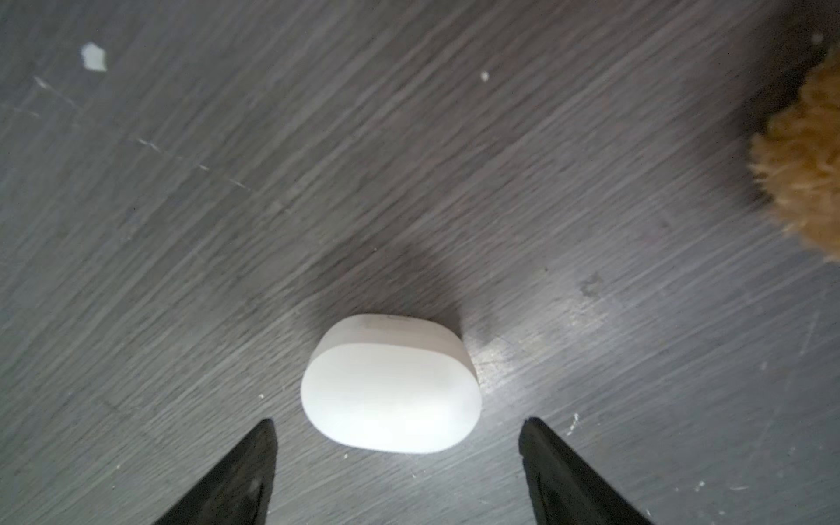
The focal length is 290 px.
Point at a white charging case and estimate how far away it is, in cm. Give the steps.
Pixel: (389, 385)
Edges: (304, 373), (480, 393)
Span in pixels = √((480 - 304)² + (393 - 373)²) = 177 px
Actual span ≈ 5.7 cm
Depth = focal length × actual span / span in pixels = 290 × 5.7 / 177 = 9.3 cm
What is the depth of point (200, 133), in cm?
9.6
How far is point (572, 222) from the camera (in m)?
0.101
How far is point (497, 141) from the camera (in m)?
0.094
